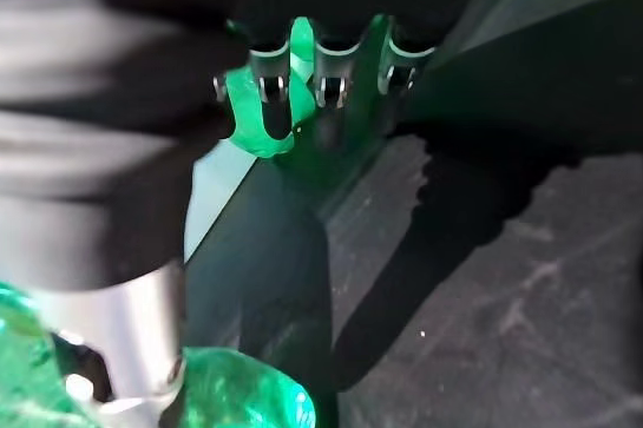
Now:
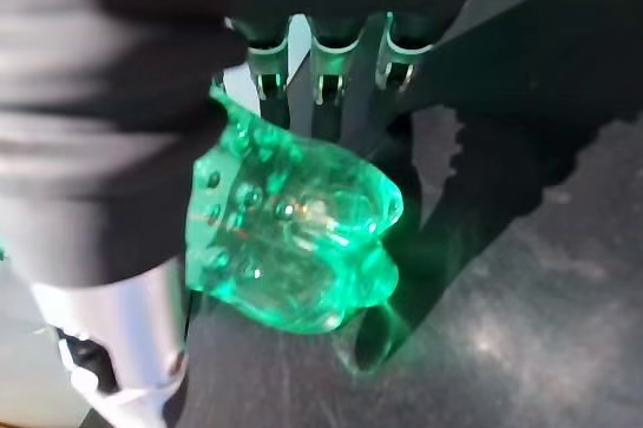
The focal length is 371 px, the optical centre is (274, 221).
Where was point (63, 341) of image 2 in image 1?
on the gripper
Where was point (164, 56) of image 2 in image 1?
on the gripper
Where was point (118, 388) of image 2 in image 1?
on the gripper
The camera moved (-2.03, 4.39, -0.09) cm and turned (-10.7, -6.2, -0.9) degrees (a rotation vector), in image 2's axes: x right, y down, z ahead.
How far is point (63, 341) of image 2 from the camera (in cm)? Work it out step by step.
Match in image 1: it moves with the camera, so can't triangulate
Depth ≈ 7.1 cm
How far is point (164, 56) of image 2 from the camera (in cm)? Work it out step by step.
Match in image 1: it moves with the camera, so can't triangulate
Depth ≈ 5.0 cm
